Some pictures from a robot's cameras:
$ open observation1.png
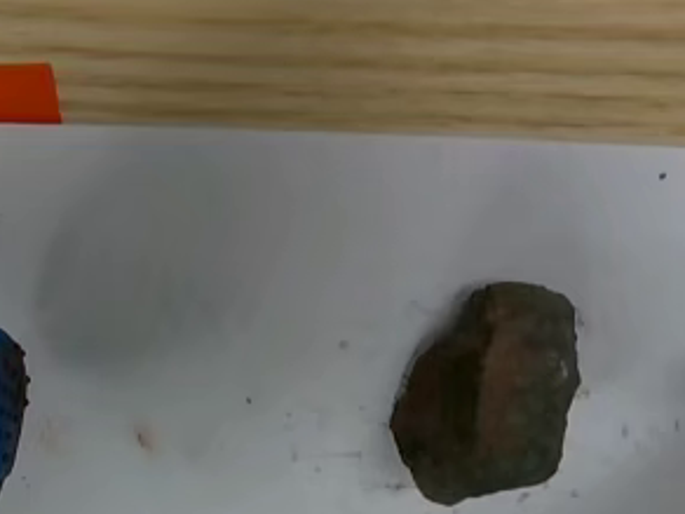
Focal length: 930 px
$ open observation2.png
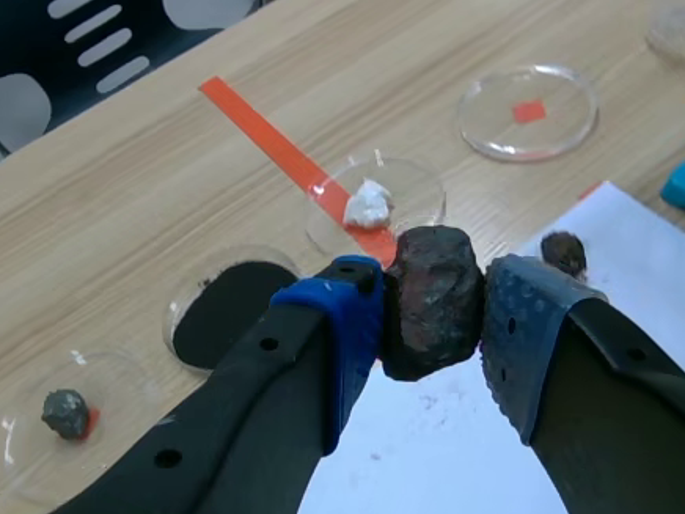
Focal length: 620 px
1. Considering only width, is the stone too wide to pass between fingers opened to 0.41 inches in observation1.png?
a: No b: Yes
b: Yes
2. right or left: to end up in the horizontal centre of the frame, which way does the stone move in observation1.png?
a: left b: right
a: left
